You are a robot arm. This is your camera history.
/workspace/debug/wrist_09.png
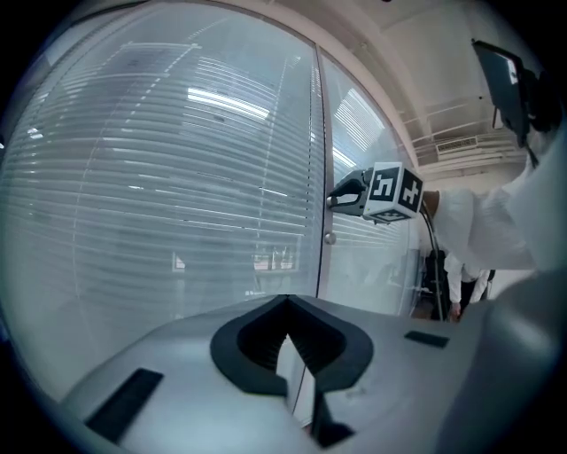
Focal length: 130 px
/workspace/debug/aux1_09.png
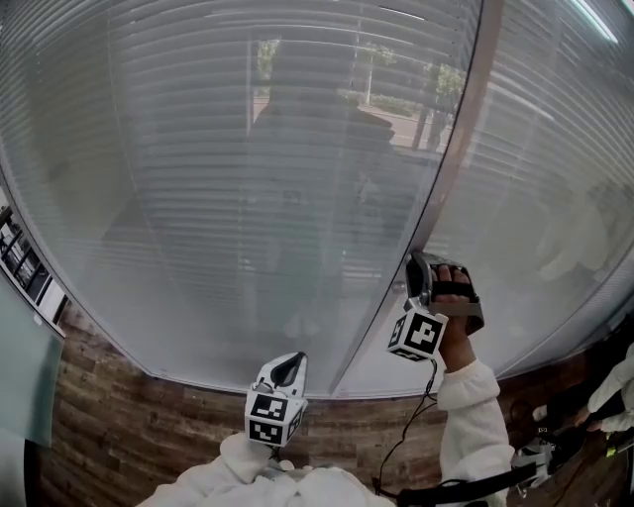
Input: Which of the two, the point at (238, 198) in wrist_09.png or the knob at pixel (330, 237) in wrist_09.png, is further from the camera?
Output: knob at pixel (330, 237) in wrist_09.png
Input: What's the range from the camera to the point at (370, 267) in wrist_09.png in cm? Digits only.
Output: 49.2
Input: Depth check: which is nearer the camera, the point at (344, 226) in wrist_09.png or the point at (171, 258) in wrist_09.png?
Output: point at (171, 258) in wrist_09.png
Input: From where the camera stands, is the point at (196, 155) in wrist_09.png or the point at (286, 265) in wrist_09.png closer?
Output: point at (196, 155) in wrist_09.png
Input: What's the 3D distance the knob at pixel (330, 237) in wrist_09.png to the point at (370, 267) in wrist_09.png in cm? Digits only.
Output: 31.9
